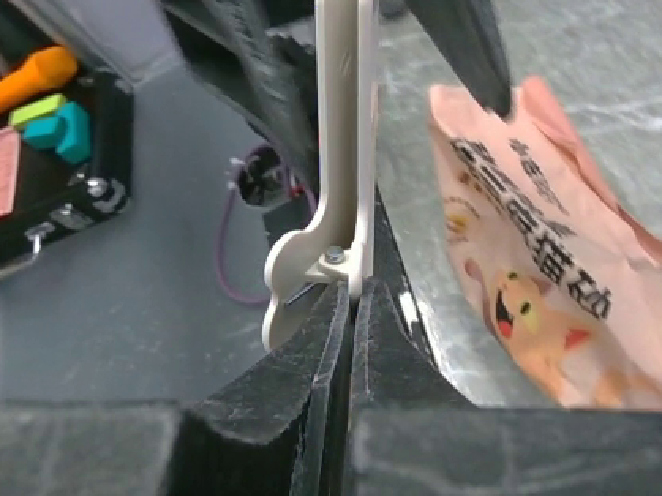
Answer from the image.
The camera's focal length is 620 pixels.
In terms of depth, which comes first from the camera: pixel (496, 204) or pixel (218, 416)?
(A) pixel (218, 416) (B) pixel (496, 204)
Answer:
(A)
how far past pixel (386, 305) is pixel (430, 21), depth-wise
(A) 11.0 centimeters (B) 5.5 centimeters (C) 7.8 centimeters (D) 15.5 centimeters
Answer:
(B)
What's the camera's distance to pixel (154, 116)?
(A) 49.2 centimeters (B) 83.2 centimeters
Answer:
(B)
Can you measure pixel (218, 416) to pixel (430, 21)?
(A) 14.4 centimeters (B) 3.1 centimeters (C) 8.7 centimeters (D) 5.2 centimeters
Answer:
(A)
